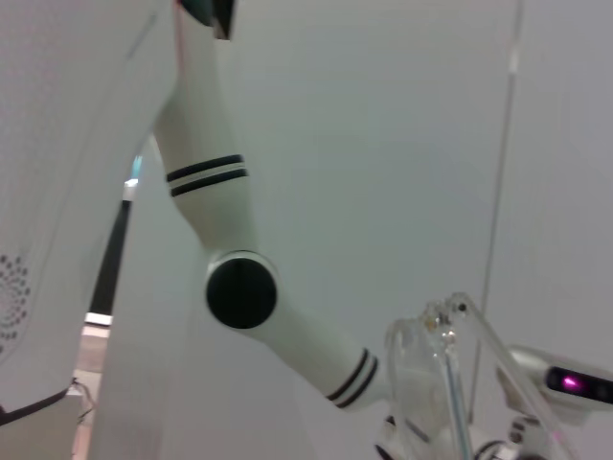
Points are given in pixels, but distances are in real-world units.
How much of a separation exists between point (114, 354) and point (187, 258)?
301 millimetres

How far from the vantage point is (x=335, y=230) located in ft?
2.56

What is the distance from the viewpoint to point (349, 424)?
2.568 ft

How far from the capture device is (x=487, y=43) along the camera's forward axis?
0.73 metres

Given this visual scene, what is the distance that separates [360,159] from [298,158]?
0.08 meters

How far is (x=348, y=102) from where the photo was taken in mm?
758

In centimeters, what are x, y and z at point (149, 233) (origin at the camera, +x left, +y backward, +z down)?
(40.1, -142.9, 0.5)

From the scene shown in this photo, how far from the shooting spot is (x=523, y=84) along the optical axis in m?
0.73

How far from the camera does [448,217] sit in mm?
767

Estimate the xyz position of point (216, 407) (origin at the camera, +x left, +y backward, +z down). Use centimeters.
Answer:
(13.1, -79.5, 24.0)

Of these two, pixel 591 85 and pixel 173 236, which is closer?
pixel 591 85

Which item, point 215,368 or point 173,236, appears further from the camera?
point 173,236

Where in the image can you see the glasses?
[449,357]

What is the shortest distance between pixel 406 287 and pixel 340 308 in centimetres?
9.2

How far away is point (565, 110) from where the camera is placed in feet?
2.42

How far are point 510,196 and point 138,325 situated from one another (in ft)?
3.33

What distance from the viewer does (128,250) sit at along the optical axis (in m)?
1.43
